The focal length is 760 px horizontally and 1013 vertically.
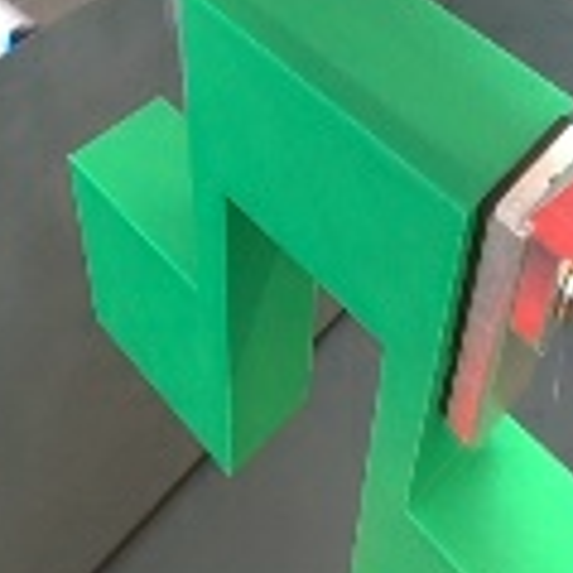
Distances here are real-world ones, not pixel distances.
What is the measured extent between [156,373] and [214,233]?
6.2 cm

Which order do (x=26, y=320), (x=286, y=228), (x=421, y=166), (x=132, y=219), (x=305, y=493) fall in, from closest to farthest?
(x=421, y=166) < (x=286, y=228) < (x=132, y=219) < (x=26, y=320) < (x=305, y=493)

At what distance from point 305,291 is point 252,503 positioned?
11.11 inches

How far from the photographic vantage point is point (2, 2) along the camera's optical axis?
738 mm

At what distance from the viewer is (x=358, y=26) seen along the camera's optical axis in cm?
13.7

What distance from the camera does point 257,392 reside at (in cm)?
19.8

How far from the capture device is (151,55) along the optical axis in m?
0.471

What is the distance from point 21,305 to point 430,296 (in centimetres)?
33.9

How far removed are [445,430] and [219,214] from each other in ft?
0.190

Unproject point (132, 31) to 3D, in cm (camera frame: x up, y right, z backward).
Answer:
(11.2, -9.1, -46.4)

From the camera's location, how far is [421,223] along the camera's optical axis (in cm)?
11.7

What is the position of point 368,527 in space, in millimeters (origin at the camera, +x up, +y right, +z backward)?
(-40, 18, -163)

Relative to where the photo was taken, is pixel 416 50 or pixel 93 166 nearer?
pixel 416 50

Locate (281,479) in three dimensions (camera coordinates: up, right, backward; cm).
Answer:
(-9.1, -0.3, -46.9)

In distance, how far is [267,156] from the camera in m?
0.141

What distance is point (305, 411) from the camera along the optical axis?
0.497m

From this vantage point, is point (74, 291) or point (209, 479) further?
point (209, 479)

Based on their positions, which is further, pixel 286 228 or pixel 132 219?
pixel 132 219

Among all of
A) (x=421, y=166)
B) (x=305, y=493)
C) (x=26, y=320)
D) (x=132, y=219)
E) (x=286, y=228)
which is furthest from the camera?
(x=305, y=493)

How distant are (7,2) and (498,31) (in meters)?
0.464

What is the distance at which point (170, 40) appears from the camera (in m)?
0.478

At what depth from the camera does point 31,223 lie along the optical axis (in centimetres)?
42.2

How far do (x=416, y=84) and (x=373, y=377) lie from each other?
0.394 metres
